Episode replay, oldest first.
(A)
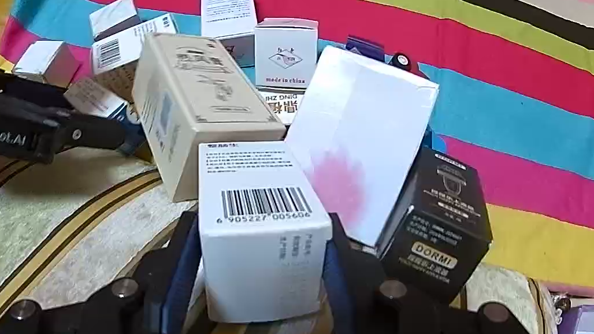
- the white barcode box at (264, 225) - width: 0.04 m
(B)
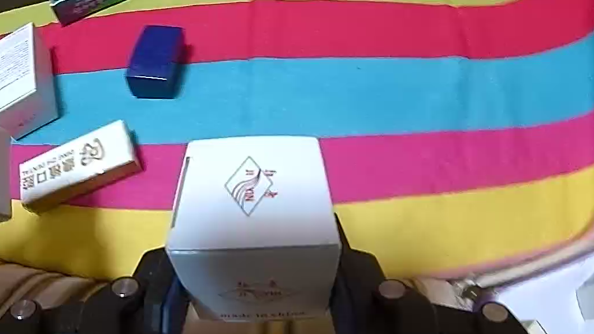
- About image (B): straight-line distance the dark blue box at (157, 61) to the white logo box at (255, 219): 0.17 m
